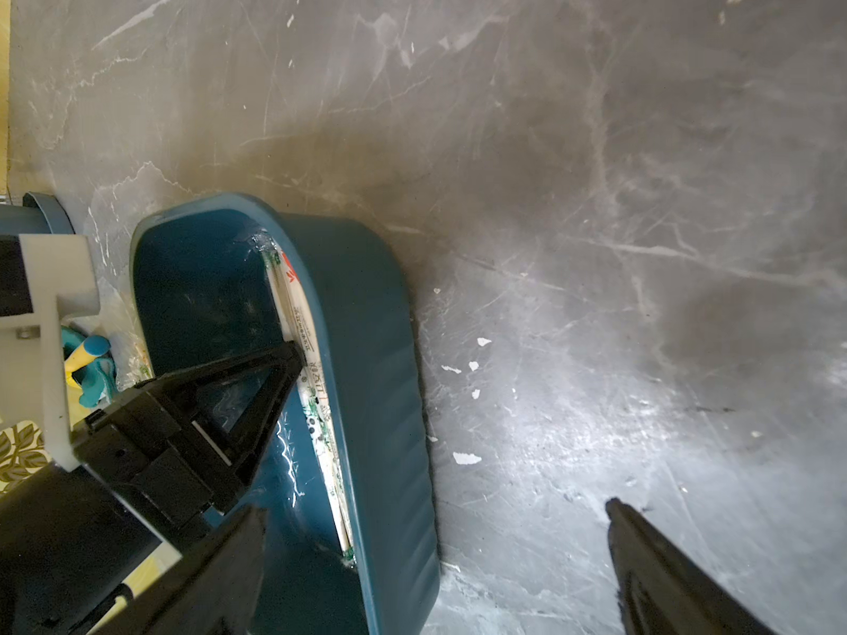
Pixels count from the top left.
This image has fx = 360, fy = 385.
Question: What's the offset between my fingertips and the dark teal plastic tray at pixel [203, 296], per axis of my own frame, in cm? Reply in plain English.
Answer: 13.9 centimeters left, 0.0 centimeters up and 14.1 centimeters forward.

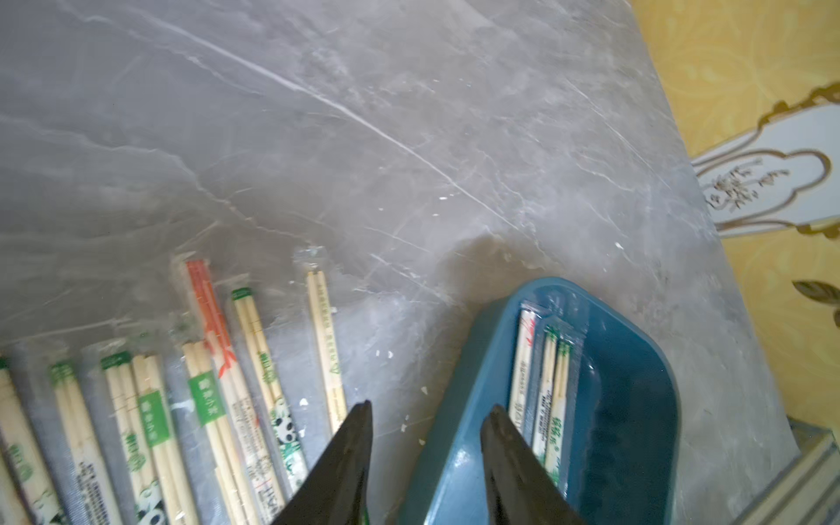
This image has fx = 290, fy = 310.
Question: What's the offset between my fingertips and the dark teal plastic tray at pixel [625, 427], per axis of my own frame, in cm? Reply in plain English.
Answer: 16.5 centimeters right, 13.4 centimeters down and 9.0 centimeters forward.

